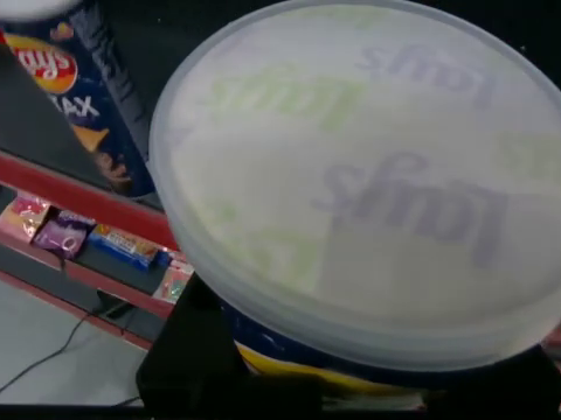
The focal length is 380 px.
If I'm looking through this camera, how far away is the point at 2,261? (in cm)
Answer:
125.4 centimetres
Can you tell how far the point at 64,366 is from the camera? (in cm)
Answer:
116.4 centimetres
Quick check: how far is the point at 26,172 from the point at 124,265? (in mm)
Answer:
410 millimetres
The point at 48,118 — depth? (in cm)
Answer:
48.5 centimetres
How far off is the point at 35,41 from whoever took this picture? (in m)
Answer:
0.248 metres
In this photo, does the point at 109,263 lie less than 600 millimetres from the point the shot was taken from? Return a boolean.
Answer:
false
